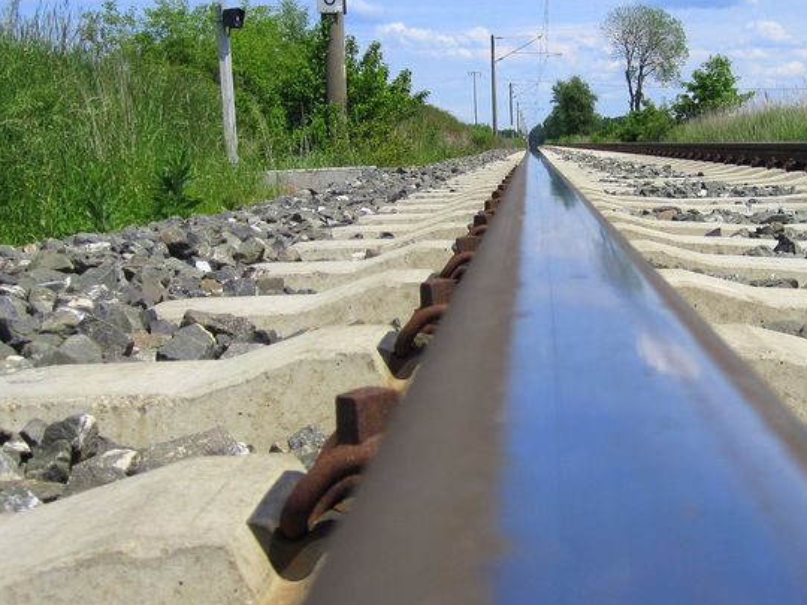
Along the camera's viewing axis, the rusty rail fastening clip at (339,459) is 906 millimetres out.
